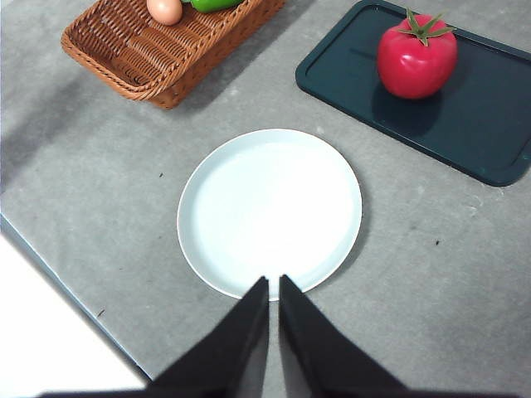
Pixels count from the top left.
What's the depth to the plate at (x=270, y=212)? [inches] 15.1 inches
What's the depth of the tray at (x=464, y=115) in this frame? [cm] 39.2 centimeters
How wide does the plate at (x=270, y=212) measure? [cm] 18.5 centimeters
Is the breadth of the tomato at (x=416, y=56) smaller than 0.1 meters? Yes
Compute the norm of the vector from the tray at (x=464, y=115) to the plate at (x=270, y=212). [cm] 22.6 centimeters
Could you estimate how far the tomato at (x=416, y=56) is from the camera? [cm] 35.6 centimeters
